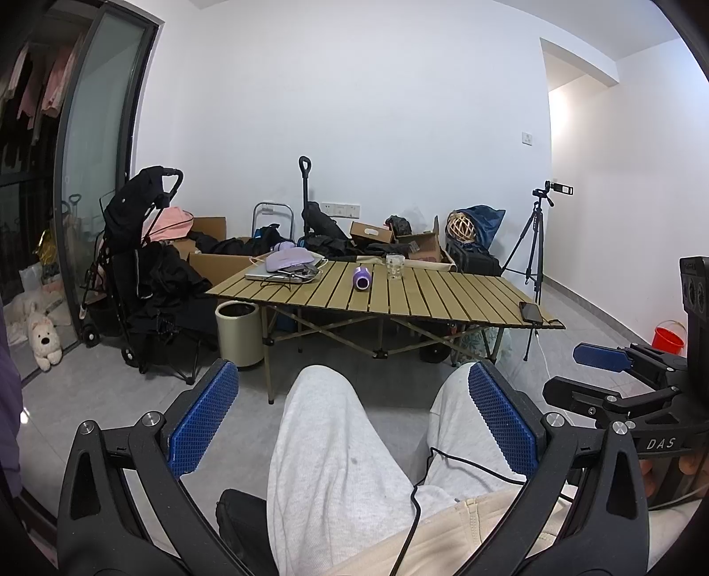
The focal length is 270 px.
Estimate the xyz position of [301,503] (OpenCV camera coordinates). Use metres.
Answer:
(-0.052, 0.225, 0.207)

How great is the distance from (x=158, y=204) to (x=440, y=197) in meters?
1.644

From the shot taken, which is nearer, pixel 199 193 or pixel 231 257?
pixel 231 257

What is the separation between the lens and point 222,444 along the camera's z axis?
0.744 metres

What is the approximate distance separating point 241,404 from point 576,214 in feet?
10.982

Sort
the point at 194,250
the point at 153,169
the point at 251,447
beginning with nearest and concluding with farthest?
the point at 251,447
the point at 153,169
the point at 194,250

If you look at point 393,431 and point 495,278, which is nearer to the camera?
point 393,431

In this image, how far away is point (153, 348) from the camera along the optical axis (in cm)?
94.2

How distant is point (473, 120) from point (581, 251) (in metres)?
1.936

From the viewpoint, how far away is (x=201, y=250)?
1.293 metres

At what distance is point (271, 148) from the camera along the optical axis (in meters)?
1.622

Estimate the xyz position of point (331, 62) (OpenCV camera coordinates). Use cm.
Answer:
(-14.6, -151.1, 141.7)

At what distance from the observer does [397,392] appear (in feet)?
3.623

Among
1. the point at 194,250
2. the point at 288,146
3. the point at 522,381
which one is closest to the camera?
the point at 522,381

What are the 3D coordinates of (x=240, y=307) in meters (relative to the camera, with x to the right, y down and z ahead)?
(-0.518, 0.115, 1.188)

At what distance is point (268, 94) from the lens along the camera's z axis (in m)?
1.502

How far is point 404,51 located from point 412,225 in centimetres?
128.2

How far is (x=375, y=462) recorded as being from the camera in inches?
11.07

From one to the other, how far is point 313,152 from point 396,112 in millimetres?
608

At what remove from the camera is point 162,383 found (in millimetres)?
953

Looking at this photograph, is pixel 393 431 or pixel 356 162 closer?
pixel 393 431

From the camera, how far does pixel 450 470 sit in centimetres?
28.4

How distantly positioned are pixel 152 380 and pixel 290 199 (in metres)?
1.368
